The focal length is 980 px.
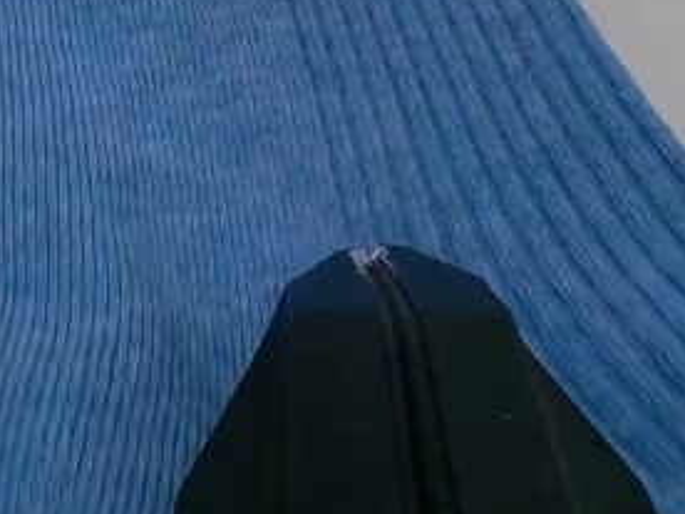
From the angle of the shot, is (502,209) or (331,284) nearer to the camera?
(331,284)

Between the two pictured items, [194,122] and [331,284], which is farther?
[194,122]

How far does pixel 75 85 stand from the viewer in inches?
4.44

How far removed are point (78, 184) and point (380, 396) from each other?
53mm

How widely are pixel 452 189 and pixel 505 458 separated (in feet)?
0.160

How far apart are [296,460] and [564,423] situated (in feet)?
0.064

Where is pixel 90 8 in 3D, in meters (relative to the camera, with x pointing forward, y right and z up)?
(0.119, -0.032, 0.031)

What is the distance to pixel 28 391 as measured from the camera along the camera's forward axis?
0.095 meters

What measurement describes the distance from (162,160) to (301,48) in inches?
0.92

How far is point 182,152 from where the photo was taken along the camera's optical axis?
0.367 ft

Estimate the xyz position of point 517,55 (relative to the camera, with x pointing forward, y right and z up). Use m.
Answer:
(0.117, 0.021, 0.024)

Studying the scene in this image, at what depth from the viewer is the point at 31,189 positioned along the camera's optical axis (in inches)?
4.15

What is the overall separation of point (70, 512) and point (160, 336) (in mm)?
20

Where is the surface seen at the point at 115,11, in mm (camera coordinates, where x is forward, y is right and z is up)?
(120, -29, 31)

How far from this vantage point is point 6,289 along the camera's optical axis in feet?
0.328

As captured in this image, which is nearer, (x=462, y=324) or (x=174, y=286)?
(x=462, y=324)

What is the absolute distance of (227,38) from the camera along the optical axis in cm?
12.0

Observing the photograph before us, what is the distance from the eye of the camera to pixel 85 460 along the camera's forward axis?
9.1 centimetres

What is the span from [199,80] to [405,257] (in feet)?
0.127

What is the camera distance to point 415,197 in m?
0.109

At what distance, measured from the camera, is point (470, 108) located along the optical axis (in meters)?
0.114
